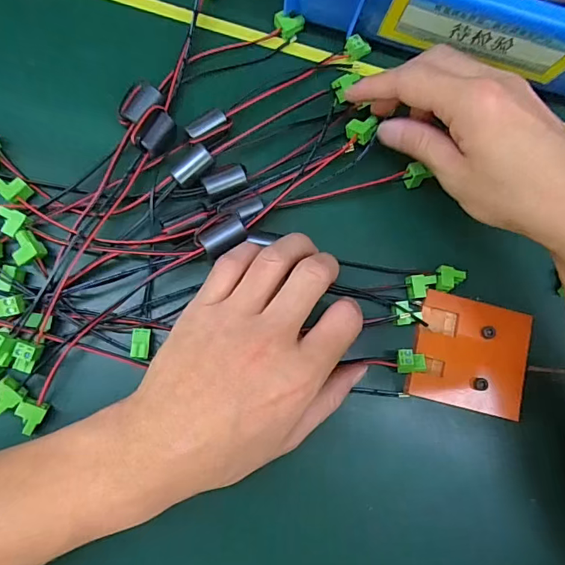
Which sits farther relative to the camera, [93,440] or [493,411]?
[493,411]

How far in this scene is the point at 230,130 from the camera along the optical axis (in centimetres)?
31.5

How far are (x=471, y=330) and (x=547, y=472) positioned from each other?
0.330 ft

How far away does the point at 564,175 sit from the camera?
22.4cm

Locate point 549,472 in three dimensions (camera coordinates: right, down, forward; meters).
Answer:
(0.171, 0.122, 0.290)

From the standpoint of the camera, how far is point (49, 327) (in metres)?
0.27

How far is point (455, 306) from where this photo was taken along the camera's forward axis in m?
0.30

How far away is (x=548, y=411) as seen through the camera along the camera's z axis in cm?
28.9

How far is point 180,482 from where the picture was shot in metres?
0.22

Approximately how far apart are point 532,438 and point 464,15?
0.28 m

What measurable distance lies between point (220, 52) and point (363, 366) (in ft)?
0.79

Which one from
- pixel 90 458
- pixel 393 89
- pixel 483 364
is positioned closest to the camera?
pixel 90 458

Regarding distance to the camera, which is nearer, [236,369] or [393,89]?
[236,369]

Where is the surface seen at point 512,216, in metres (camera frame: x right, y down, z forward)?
(0.122, -0.035, 0.243)

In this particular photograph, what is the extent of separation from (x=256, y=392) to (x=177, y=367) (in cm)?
4.5

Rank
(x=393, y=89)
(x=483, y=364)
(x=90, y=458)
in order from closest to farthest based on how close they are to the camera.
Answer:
(x=90, y=458) → (x=393, y=89) → (x=483, y=364)

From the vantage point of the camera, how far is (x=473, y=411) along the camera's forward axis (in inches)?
11.60

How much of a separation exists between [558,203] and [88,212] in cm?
26.6

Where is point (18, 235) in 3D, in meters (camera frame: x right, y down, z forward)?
(-0.158, -0.028, 0.267)

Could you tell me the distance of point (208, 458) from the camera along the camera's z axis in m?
0.22

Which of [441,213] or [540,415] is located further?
[441,213]

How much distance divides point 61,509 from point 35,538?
17mm

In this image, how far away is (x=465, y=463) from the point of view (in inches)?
11.67
